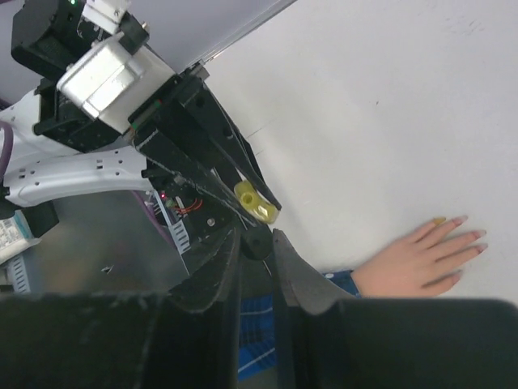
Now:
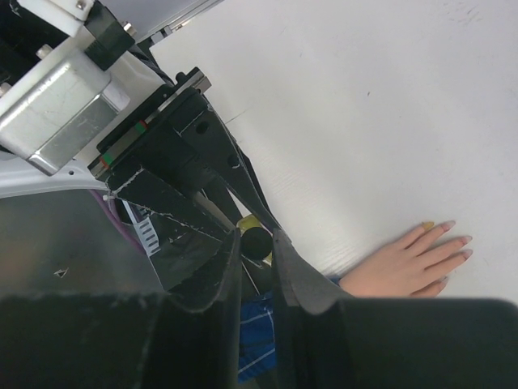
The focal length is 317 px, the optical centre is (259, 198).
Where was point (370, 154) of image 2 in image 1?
[380, 156]
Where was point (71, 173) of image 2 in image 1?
[117, 173]
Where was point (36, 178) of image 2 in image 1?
[89, 178]
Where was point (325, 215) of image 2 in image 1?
[339, 214]
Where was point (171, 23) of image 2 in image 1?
[204, 57]
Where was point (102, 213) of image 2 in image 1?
[144, 216]
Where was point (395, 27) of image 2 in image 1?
[400, 43]
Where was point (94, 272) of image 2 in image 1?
[134, 269]
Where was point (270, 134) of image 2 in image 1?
[288, 144]
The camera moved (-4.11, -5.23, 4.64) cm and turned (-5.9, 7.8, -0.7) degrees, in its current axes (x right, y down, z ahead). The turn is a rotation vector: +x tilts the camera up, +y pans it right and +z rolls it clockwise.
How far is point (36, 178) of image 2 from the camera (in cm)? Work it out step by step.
Same point in image 1: (89, 178)
Lens distortion: small
Without the rotation = (89, 178) rotated by (5.9, -7.8, 0.7) degrees = (26, 139)
Shift in y = 139 − 178 = -39 px
Pixels from centre = 139 − 198 = -59 px
Depth = (focal length × move down − pixels from centre × move ahead) / shift = (317 × (-5.23) − (-59) × 4.64) / (-39) = (-1657.91 − (-273.76)) / (-39) = -1384.15 / (-39) = 35.5 cm
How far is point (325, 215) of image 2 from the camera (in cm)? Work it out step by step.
Same point in image 1: (339, 214)
Lens distortion: small
Without the rotation = (339, 214) rotated by (5.9, -7.8, 0.7) degrees = (294, 182)
Shift in y = 182 − 215 = -33 px
Pixels from centre = 182 − 198 = -16 px
Depth = (focal length × move down − pixels from centre × move ahead) / shift = (317 × (-5.23) − (-16) × 4.64) / (-33) = (-1657.91 − (-74.24)) / (-33) = -1583.67 / (-33) = 48.0 cm
